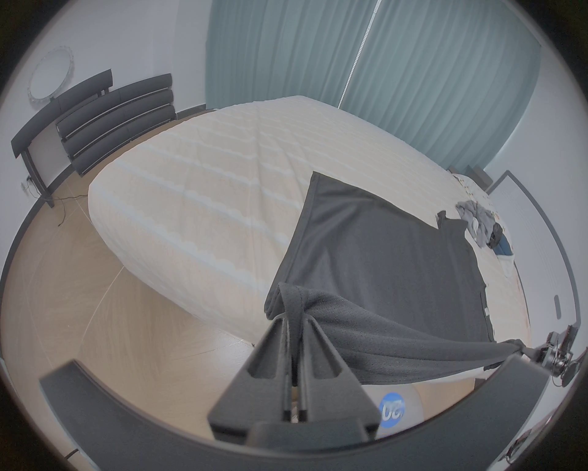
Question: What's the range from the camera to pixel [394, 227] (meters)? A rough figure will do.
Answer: 0.30

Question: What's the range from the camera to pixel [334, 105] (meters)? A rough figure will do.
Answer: 1.22

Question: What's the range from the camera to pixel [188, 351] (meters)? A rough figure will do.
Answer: 0.40

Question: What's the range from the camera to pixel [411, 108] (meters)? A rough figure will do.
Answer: 0.97

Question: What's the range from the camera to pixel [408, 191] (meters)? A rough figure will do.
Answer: 0.43

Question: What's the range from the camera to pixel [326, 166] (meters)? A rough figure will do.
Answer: 0.37

